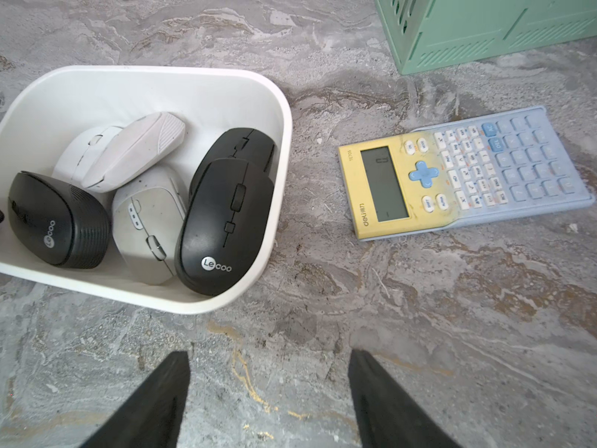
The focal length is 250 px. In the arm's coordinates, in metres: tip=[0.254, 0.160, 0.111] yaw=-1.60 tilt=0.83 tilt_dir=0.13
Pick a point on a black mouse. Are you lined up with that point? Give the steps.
Black mouse: pixel (227, 215)
Going straight down, the gripper lands at: (295, 342)
Gap right in the picture ≈ -0.041 m
Gap up in the picture ≈ 0.077 m
Picture right, in the arm's axes = (cos(yaw), sin(yaw)) = (cos(-1.60), sin(-1.60)) = (-0.029, -1.000)
Picture up, in the arm's axes = (-sin(yaw), cos(yaw)) = (1.000, -0.029)
Move = gap right × picture right + gap up × picture up = -0.041 × (-0.029, -1.000) + 0.077 × (1.000, -0.029) = (0.078, 0.039) m
New position = tip + move = (0.254, 0.160) + (0.078, 0.039) = (0.332, 0.199) m
Distance to move = √(0.078² + 0.039²) = 0.087 m
Lined up (within 0.02 m)? 0.087 ≥ 0.02, so no
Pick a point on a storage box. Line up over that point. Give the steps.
Storage box: pixel (77, 98)
Going straight down, the gripper lands at: (295, 342)
Gap right in the picture ≈ -0.191 m
Gap up in the picture ≈ 0.190 m
Picture right, in the arm's axes = (cos(yaw), sin(yaw)) = (cos(-1.60), sin(-1.60)) = (-0.029, -1.000)
Picture up, in the arm's axes = (-sin(yaw), cos(yaw)) = (1.000, -0.029)
Move = gap right × picture right + gap up × picture up = -0.191 × (-0.029, -1.000) + 0.190 × (1.000, -0.029) = (0.196, 0.185) m
New position = tip + move = (0.254, 0.160) + (0.196, 0.185) = (0.450, 0.345) m
Distance to move = √(0.196² + 0.185²) = 0.270 m
Lined up to begin with (within 0.02 m)? 0.270 ≥ 0.02, so no
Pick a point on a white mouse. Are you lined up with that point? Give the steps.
White mouse: pixel (147, 206)
Going straight down, the gripper lands at: (295, 342)
Gap right in the picture ≈ -0.112 m
Gap up in the picture ≈ 0.092 m
Picture right, in the arm's axes = (cos(yaw), sin(yaw)) = (cos(-1.60), sin(-1.60)) = (-0.029, -1.000)
Picture up, in the arm's axes = (-sin(yaw), cos(yaw)) = (1.000, -0.029)
Move = gap right × picture right + gap up × picture up = -0.112 × (-0.029, -1.000) + 0.092 × (1.000, -0.029) = (0.095, 0.109) m
New position = tip + move = (0.254, 0.160) + (0.095, 0.109) = (0.349, 0.269) m
Distance to move = √(0.095² + 0.109²) = 0.145 m
Lined up (within 0.02 m)? 0.145 ≥ 0.02, so no
